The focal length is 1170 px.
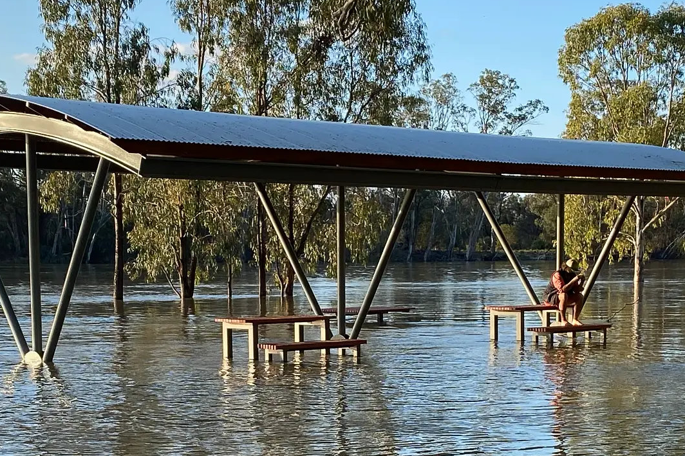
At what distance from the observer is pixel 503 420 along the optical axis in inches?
401

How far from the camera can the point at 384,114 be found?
30.1m

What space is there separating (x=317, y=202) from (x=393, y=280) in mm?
15675

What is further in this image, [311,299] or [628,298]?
[628,298]

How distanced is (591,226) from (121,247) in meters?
15.0

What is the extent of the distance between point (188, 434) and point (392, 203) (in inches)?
2298

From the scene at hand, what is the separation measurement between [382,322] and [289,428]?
1198 cm

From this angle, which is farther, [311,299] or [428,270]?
[428,270]

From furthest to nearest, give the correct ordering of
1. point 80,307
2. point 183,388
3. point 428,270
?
point 428,270, point 80,307, point 183,388

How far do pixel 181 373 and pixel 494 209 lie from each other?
66.9 metres

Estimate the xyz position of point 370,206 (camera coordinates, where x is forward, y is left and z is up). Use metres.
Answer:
(29.95, -0.72, 0.56)

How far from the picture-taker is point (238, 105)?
2875 cm

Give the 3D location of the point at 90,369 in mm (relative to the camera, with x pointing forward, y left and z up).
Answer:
(14315, 3030, -1705)

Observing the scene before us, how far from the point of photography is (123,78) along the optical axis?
31.3 metres

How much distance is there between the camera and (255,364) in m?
14.6

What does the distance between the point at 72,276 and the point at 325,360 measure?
342cm

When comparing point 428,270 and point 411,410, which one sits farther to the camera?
point 428,270

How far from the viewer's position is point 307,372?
13.9 meters

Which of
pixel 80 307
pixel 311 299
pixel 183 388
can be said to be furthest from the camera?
pixel 80 307

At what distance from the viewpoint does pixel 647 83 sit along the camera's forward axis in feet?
122

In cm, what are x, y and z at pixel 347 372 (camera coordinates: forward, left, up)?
(1385, -7, -170)

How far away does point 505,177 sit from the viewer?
50.7 ft

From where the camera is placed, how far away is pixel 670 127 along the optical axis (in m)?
36.3
